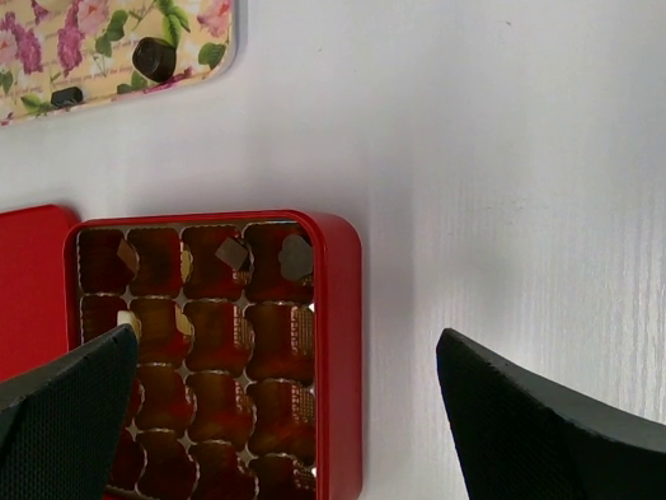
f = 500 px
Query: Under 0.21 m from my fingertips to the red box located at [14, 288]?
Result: no
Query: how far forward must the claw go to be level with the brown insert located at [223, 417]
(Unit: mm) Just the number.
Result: 51
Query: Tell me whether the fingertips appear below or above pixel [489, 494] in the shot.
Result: above
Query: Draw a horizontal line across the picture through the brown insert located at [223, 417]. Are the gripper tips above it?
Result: yes
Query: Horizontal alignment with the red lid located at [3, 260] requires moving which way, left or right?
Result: left
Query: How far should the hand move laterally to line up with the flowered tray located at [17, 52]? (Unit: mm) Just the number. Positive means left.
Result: 229
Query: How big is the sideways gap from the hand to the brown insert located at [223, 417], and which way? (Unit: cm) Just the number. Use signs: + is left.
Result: 4.2
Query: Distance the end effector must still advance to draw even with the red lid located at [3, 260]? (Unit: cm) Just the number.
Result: 21.3
